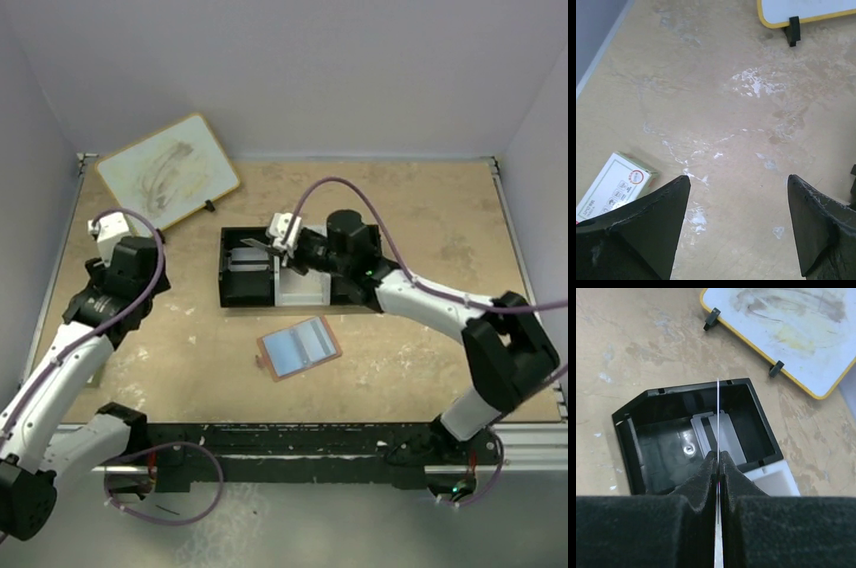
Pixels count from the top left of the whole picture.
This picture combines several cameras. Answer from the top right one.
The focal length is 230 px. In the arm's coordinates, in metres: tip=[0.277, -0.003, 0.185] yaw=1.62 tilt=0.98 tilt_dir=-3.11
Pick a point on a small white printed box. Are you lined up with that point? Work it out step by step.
Small white printed box: at (610, 186)
Going straight down, the gripper lands at: (741, 178)
Offset right in the image ≈ -0.158 m
Offset up in the image ≈ -0.011 m
Image right, in the arm's axes = (cos(yaw), sin(yaw)) = (cos(1.62), sin(1.62)) = (-0.049, 0.999)
Image up, in the arm's axes = (-sin(yaw), cos(yaw)) = (-0.999, -0.049)
Move = offset right × image right + offset up × image up = -0.158 × (-0.049, 0.999) + (-0.011) × (-0.999, -0.049) = (0.019, -0.157) m
Goal = tip + move = (0.277, -0.003) + (0.019, -0.157) = (0.296, -0.160) m
Length of the move = √(0.019² + (-0.157)²) = 0.158 m
Lined up (within 0.02 m)? 0.158 ≥ 0.02, so no
